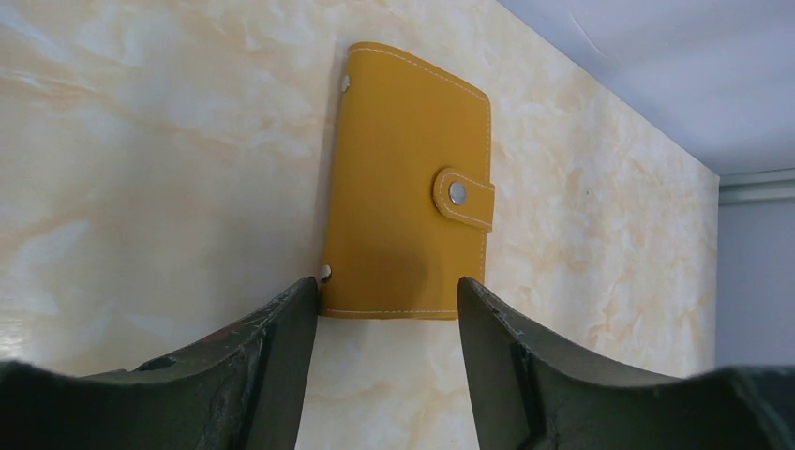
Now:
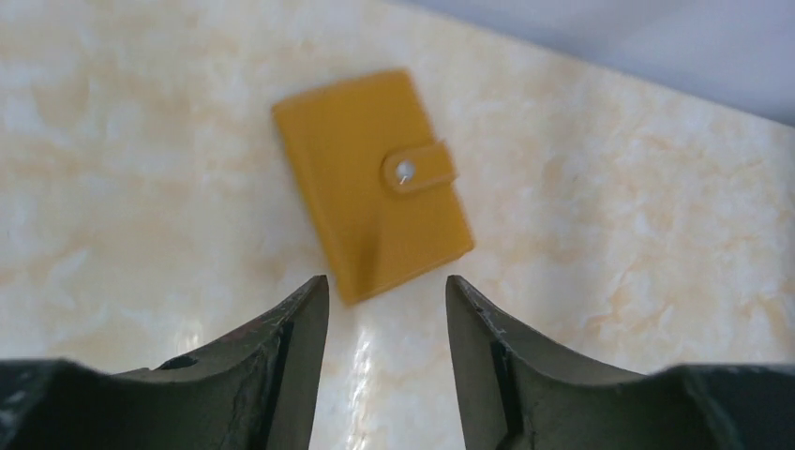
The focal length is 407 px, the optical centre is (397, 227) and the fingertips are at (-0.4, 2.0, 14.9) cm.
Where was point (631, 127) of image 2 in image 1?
[623, 150]
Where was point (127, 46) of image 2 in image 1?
out of view
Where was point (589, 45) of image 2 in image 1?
[604, 68]
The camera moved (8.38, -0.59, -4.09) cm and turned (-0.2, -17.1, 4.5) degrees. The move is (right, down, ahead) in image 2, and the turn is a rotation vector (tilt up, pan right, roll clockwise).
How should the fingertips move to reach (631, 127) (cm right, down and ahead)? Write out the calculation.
Match in image 1: (623, 150)
Lens distortion: small
With the camera's turn undone = (623, 150) rotated by (0.2, 17.1, -4.5) degrees = (811, 101)
Disparity in x = 811 - 631 = 180 px
Pixels from centre = 811 - 397 = 414 px
Depth = (focal length * move right - pixels from centre * move ahead) / disparity = (407 * 8.38 - 414 * (-4.09)) / 180 = (3410.66 - (-1693.26)) / 180 = 5103.92 / 180 = 28.4 cm
Right of the camera = (x - centre x) * depth / focal length = (631 - 397) * 28.4 / 407 = 16.3 cm
Down from the camera = (y - centre y) * depth / focal length = (127 - 227) * 28.4 / 407 = -7.0 cm
From the fingertips = (right, down, depth) - fingertips = (16.3, -7.0, 28.4) - (-0.4, 2.0, 14.9) = (16.7, -9.0, 13.5) cm
Between the fingers? no
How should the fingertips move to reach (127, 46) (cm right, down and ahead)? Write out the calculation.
Match in image 1: out of view, so can't triangulate
Estimated depth ≈ 18.4 cm
Right of the camera ≈ -12.4 cm
Down from the camera ≈ -8.3 cm
From the fingertips = (right, down, depth) - fingertips = (-12.4, -8.3, 18.4) - (-0.4, 2.0, 14.9) = (-12.0, -10.3, 3.5) cm
Between the fingers? no
